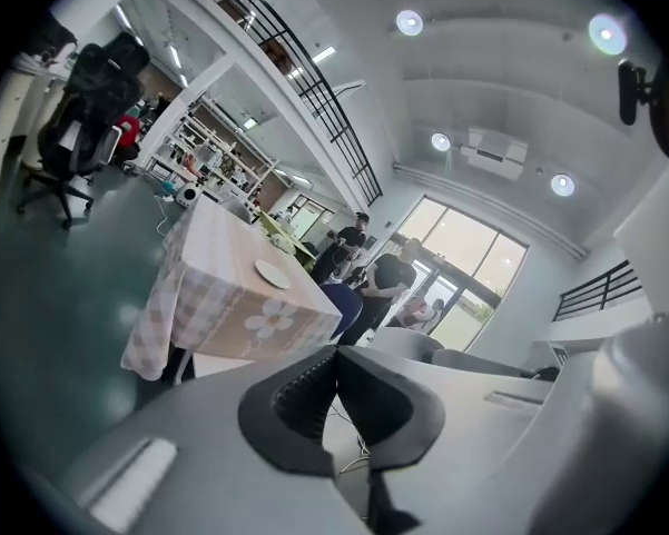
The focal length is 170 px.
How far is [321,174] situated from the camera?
410.4cm

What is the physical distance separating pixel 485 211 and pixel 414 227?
212.2cm

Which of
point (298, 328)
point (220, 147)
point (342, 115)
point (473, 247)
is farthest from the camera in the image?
point (473, 247)

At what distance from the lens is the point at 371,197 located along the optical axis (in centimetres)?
522.2

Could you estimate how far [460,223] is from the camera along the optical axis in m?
4.000

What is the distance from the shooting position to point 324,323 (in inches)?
27.40

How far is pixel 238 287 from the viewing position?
0.376 meters

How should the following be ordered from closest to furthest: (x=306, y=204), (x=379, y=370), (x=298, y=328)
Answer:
(x=379, y=370) < (x=298, y=328) < (x=306, y=204)

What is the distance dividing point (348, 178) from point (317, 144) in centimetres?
125.2

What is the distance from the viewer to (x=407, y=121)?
3779mm

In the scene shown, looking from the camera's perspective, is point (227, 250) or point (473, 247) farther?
point (473, 247)

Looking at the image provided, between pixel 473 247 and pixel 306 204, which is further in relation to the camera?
pixel 306 204

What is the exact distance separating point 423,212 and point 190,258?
5.519 metres

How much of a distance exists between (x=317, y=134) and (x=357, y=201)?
224.4 cm

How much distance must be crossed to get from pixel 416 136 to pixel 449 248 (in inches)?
139.23

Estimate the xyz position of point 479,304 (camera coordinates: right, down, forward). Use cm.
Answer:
(345.1, 89.7, 321.6)

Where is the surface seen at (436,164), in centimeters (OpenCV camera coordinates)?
(318.0, -323.6, 422.9)

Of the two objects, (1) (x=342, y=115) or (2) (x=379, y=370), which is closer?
(2) (x=379, y=370)

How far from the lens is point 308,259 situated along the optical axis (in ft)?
7.587

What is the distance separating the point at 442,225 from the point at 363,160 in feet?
9.567

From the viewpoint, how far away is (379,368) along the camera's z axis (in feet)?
0.246

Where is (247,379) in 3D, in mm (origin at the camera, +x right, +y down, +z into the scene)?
(-39, 50, 63)

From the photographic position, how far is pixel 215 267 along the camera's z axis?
0.350 m
